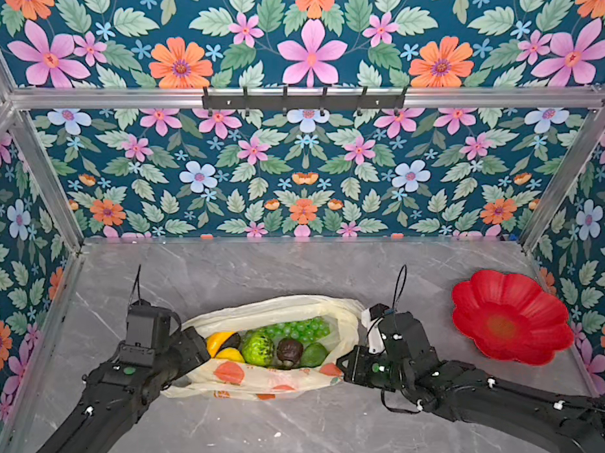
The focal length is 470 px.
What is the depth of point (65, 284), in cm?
120.2
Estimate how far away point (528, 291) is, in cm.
108.4
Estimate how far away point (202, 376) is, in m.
0.898
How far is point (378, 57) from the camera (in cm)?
90.4
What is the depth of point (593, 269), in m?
1.028
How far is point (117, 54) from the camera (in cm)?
89.3
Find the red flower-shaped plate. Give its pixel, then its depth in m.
(511, 317), 1.087 m
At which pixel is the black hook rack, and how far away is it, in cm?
(364, 102), 93.5 cm
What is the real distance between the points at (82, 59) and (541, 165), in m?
1.013
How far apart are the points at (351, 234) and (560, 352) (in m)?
0.551
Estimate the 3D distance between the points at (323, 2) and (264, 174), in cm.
39.0
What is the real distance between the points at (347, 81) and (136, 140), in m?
0.467
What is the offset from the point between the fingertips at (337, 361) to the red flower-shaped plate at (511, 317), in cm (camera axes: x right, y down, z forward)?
41.9, -7.2, 17.6
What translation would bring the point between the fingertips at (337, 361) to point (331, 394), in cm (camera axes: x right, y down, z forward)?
-0.5, 7.8, 5.6
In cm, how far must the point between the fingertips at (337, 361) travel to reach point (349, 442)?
15.6
